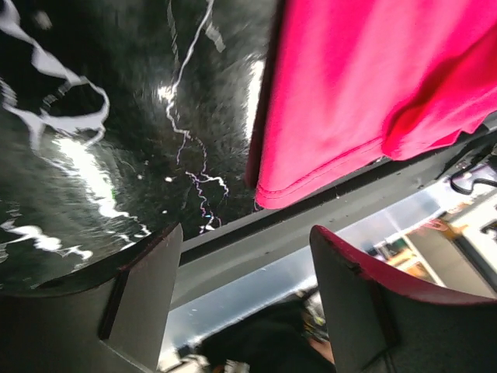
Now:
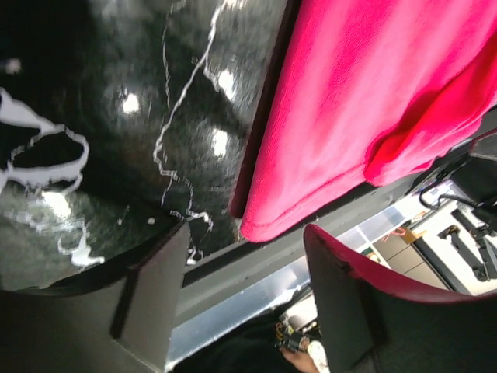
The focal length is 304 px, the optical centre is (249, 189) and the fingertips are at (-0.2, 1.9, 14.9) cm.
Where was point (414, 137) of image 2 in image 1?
[432, 108]
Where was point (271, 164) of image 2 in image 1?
[277, 128]
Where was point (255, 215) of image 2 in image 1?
[265, 181]
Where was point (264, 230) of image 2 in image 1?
[277, 197]
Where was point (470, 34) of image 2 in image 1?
out of view
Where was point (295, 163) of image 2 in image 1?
[303, 130]
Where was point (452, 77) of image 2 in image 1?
[473, 42]
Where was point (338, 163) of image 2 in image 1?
[353, 135]
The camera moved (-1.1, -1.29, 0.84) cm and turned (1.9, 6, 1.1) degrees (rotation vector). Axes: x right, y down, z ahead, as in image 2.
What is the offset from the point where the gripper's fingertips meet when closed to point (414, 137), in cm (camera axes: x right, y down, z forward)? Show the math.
Same point in image 1: (432, 108)
Lens distortion: small
With the camera's turn undone = (432, 108) rotated by (-1.9, -6, -1.1) degrees = (388, 120)
Parallax in x = 388 - 414 = -26 px
Pixels from centre = 388 - 249 = 139 px
Depth = (focal length * move right - pixels from centre * move ahead) / parallax = (304 * (-1.1) - 139 * 0.84) / (-26) = (-334.4 - 116.76) / (-26) = -451.16 / (-26) = 17.4 cm
Right of the camera = (x - centre x) * depth / focal length = (414 - 249) * 17.4 / 304 = 9.4 cm
Down from the camera = (y - centre y) * depth / focal length = (137 - 189) * 17.4 / 304 = -3.0 cm
From the fingertips = (right, down, depth) - fingertips = (9.4, -3.0, 17.4) - (-0.2, 1.9, 14.9) = (9.6, -4.9, 2.5) cm
Between the fingers? no
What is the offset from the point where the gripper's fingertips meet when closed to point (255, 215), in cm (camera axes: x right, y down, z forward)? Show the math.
Same point in image 1: (265, 181)
Lens distortion: small
With the camera's turn undone = (265, 181) rotated by (-1.9, -6, -1.1) degrees = (233, 191)
Parallax in y = 191 - 215 = -24 px
Pixels from centre = 191 - 189 = 2 px
Depth = (focal length * move down - pixels from centre * move ahead) / parallax = (304 * (-1.29) - 2 * 0.84) / (-24) = (-392.16 - 1.68) / (-24) = -393.84 / (-24) = 16.4 cm
Right of the camera = (x - centre x) * depth / focal length = (255 - 249) * 16.4 / 304 = 0.3 cm
Down from the camera = (y - centre y) * depth / focal length = (215 - 189) * 16.4 / 304 = 1.4 cm
From the fingertips = (right, down, depth) - fingertips = (0.3, 1.4, 16.4) - (-0.2, 1.9, 14.9) = (0.5, -0.5, 1.5) cm
Between the fingers? maybe
